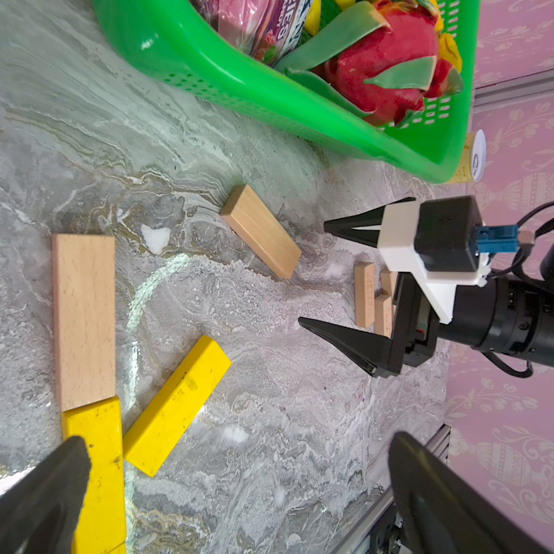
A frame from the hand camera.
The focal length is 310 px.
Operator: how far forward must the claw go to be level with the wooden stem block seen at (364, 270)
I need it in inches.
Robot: Only counting the approach direction, the wooden stem block seen at (364, 270) is forward of the fingertip plane by 11 inches.
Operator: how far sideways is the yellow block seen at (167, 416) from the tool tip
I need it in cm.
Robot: With respect to the gripper tips, the lateral displacement of the yellow block seen at (167, 416) is 5 centimetres to the left.
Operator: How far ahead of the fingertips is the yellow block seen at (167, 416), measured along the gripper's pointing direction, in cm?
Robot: The remaining forward travel before the fingers are even with the yellow block seen at (167, 416) is 8 centimetres.
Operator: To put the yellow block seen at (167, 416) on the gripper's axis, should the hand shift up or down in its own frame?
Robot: To aim directly at the yellow block seen at (167, 416), the end effector must shift, in its own frame, down.
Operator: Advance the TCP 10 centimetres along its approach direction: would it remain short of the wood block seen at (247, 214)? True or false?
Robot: true
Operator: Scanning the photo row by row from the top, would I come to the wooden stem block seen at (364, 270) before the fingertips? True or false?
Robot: True.
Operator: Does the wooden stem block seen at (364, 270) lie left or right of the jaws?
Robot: Relative to my fingers, the wooden stem block seen at (364, 270) is on my right.
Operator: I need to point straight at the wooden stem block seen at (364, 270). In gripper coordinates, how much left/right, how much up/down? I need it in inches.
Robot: The sideways and vertical offset from the gripper's axis to the wooden stem block seen at (364, 270) is 6 inches to the right and 3 inches down.
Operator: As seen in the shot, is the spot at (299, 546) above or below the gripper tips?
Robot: The spot at (299, 546) appears below the gripper tips in the shot.
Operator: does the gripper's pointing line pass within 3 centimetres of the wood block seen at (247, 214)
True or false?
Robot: true
